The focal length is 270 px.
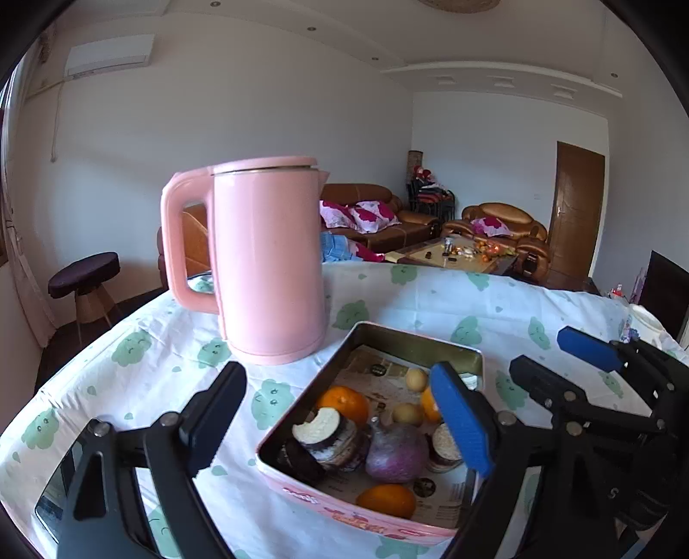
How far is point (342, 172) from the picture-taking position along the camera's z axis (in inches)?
122.44

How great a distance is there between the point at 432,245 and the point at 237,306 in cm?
202.3

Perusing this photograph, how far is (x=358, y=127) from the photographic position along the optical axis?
306.2cm

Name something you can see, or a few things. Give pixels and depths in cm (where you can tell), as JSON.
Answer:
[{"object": "purple fruit", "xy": [396, 449], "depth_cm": 15.2}, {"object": "dark phone", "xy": [56, 495]}, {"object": "tall pink kettle", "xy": [267, 267], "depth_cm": 26.3}, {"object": "pink metal tray", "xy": [414, 340], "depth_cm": 28.2}]

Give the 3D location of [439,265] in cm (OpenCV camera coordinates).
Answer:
(65.5, -18.8, 159.6)

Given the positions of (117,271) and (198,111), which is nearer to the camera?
(117,271)

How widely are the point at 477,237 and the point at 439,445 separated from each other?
3356mm

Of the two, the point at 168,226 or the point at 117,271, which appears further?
the point at 117,271

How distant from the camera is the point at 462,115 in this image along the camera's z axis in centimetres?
325.5

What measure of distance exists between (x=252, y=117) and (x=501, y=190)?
11.872ft

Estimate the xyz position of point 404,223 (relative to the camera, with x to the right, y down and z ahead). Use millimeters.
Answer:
(855, -901, 3198)

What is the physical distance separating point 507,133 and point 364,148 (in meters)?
2.370

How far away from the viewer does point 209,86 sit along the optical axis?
161.2 cm

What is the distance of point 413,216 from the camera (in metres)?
3.397

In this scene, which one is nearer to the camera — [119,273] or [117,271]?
[117,271]

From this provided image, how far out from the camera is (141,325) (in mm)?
292

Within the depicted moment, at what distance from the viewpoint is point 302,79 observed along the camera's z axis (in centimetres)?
223.0

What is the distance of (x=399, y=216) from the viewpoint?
3424 mm
